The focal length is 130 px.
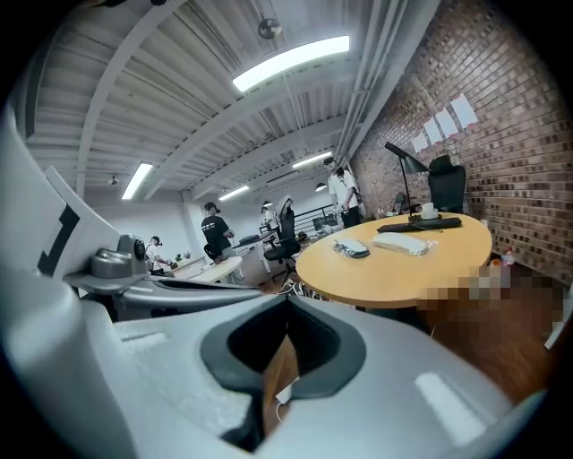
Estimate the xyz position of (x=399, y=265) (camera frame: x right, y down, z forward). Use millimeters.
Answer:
(361, 118, 354)

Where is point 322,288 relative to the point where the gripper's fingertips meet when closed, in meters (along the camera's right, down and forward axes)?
(0.122, 0.140, 0.307)

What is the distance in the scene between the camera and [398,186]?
2.252 meters

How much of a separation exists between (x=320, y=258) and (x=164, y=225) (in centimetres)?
455.1

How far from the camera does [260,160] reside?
336.5 centimetres

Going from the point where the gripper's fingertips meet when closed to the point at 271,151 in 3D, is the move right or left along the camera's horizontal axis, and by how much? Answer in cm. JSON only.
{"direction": "left", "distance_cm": 40.1}

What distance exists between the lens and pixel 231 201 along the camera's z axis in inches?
206.14

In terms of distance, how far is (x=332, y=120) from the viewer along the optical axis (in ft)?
8.918

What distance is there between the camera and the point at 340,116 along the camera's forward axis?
2646 mm

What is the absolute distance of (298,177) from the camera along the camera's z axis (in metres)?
4.813

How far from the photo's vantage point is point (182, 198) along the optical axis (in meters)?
3.929

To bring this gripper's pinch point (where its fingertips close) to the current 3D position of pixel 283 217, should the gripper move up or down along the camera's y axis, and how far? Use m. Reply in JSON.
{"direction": "up", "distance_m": 0.251}

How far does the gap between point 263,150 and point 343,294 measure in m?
3.759

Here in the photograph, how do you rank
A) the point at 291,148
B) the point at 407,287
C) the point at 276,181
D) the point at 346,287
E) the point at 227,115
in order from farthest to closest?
1. the point at 276,181
2. the point at 291,148
3. the point at 227,115
4. the point at 346,287
5. the point at 407,287

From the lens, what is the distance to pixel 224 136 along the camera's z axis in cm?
237.2

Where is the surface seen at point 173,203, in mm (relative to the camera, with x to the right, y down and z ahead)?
(-3697, -845, 3576)

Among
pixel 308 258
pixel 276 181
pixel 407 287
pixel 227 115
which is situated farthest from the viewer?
pixel 276 181

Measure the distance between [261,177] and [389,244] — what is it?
17.041ft

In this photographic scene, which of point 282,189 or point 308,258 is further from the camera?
point 282,189

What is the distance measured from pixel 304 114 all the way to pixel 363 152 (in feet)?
6.635

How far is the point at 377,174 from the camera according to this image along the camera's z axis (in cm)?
299.6

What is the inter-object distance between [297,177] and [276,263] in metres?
3.238

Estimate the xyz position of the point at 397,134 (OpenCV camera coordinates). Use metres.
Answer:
(1.907, -1.641, 1.681)

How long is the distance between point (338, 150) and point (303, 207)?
7.756 ft

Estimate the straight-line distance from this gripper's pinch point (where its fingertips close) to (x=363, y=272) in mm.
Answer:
414

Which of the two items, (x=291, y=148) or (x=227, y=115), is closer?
(x=227, y=115)

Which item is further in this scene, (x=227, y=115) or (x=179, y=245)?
(x=179, y=245)
